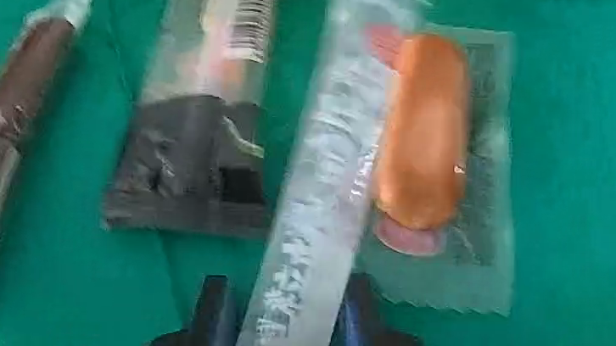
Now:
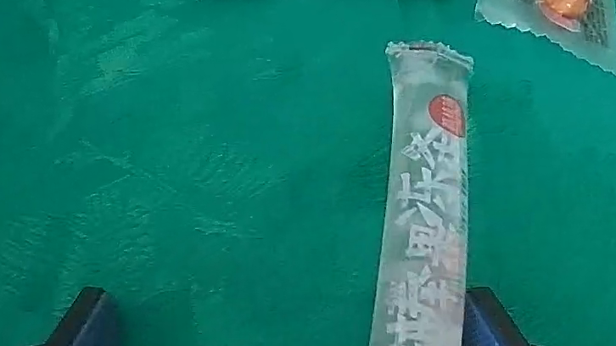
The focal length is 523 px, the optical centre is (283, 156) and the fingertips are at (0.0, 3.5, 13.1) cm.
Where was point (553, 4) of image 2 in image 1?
[403, 220]
